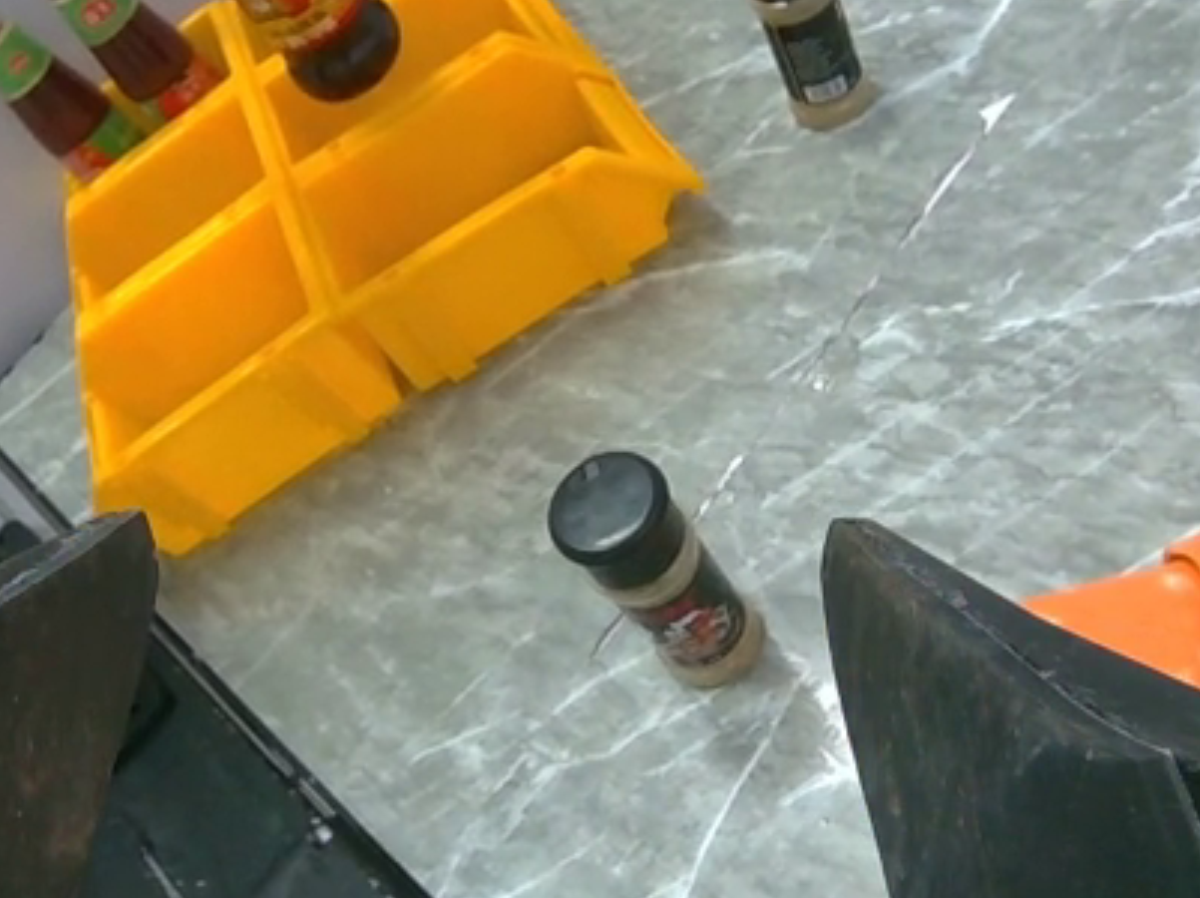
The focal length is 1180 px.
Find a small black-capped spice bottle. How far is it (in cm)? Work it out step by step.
Position in the image: (614, 522)
Edges: (623, 606), (698, 537)
Size in the image = √((698 − 623)² + (606 − 537)²) = 102 px
Real size ≈ 3.3 cm
Depth = focal length × real size ÷ size in the image = 1180 × 3.3 ÷ 102 = 38.2 cm
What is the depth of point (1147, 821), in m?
0.07
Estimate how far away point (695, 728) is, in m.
0.43
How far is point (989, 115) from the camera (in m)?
0.54
